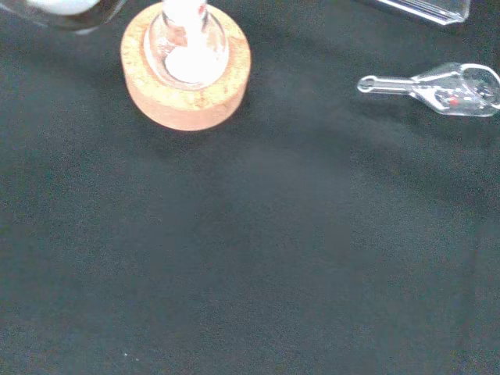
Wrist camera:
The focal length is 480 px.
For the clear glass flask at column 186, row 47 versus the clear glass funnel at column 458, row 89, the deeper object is the clear glass funnel.
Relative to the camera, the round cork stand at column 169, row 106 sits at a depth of 11.2 in.
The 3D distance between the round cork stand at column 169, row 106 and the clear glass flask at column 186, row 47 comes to 1.4 in.
